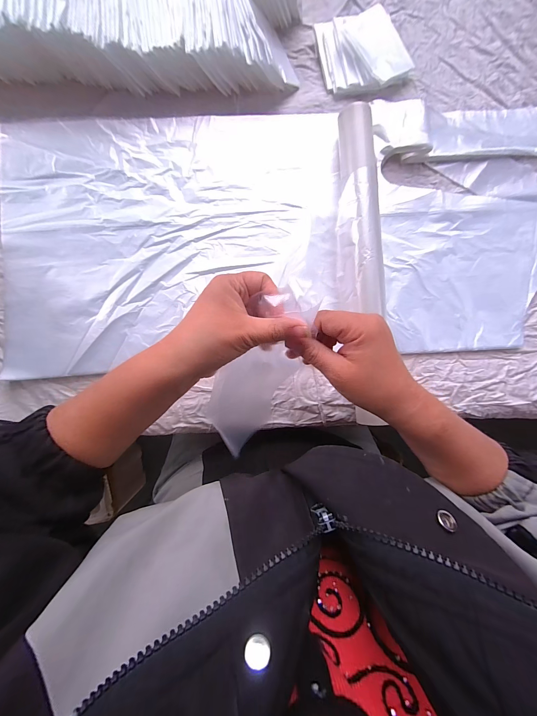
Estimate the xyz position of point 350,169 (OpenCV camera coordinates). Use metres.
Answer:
(0.095, -0.217, 0.322)

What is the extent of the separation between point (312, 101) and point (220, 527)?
1.594ft

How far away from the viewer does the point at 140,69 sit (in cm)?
32.3

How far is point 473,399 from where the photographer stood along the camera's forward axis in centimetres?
34.7

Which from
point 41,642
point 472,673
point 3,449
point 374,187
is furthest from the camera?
point 374,187

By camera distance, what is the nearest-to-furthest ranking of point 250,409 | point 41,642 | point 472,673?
point 472,673 → point 41,642 → point 250,409

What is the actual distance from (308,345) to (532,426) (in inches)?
67.22

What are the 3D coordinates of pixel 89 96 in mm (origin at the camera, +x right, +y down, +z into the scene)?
(-225, -328, 350)

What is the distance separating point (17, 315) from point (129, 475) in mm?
595

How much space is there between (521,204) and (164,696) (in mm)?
540

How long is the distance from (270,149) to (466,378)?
0.37m

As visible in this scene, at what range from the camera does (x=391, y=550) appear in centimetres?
13.9

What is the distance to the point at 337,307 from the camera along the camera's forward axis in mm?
337

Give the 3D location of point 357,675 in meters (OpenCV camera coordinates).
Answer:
(0.046, 0.165, 0.145)

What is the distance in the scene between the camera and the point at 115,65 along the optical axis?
1.044 feet

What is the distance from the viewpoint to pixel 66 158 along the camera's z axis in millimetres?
335

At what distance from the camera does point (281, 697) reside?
0.11m

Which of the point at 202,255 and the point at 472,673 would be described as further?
the point at 202,255

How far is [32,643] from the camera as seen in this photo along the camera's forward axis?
0.13 meters

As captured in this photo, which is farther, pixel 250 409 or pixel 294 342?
pixel 250 409

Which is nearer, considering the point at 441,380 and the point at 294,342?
the point at 294,342

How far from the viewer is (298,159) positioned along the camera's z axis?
1.151 ft

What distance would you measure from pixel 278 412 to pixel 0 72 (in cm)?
53.0
